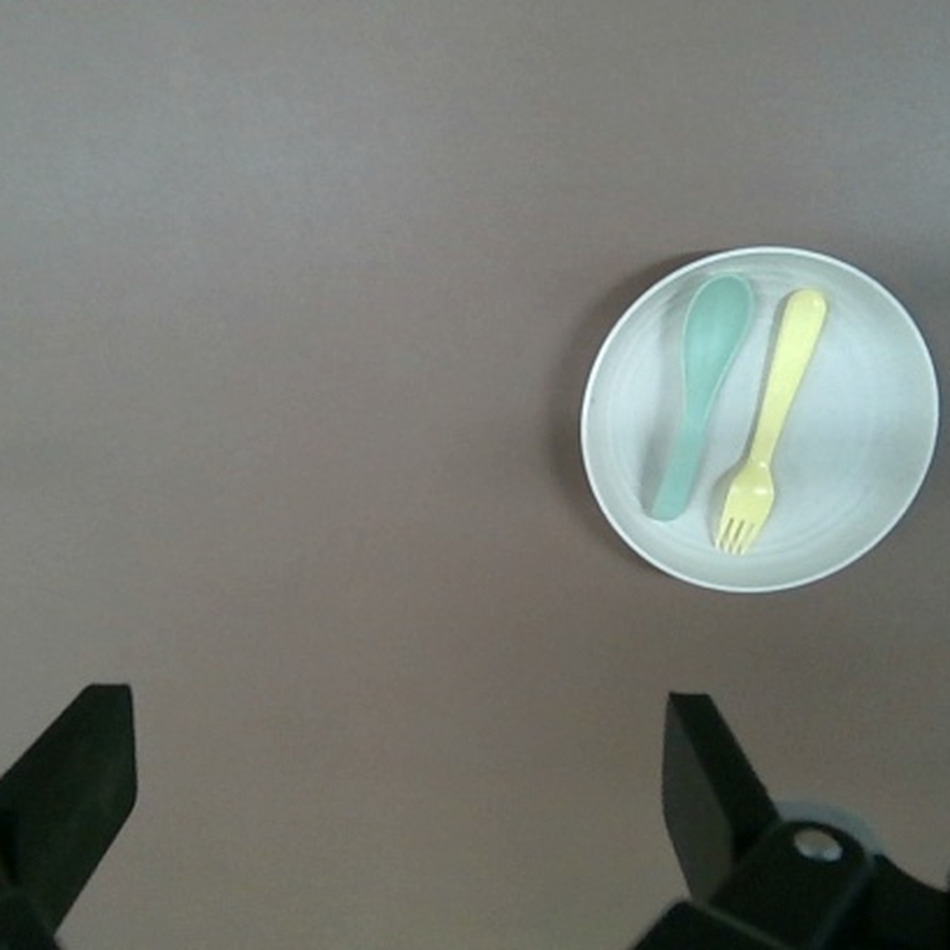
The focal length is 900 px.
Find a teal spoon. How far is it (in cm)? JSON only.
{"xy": [721, 310], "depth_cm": 50.2}
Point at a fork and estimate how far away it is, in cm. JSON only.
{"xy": [753, 491], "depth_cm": 52.2}
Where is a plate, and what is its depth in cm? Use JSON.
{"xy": [855, 449], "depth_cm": 52.5}
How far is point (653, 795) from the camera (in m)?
0.574
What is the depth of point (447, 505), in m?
0.540
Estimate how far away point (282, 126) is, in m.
0.499
